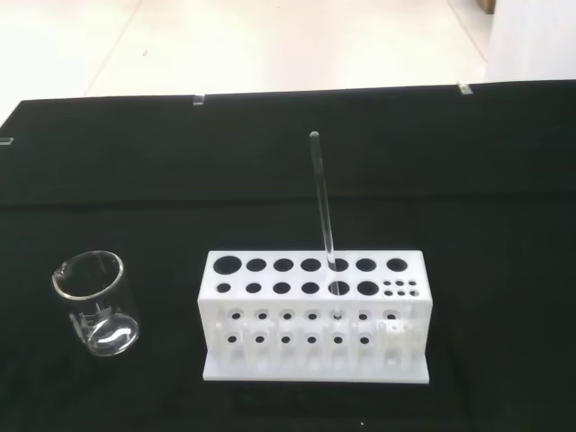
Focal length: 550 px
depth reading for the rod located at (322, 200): 51.0 centimeters
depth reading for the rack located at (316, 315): 54.5 centimeters
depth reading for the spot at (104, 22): 313.1 centimeters
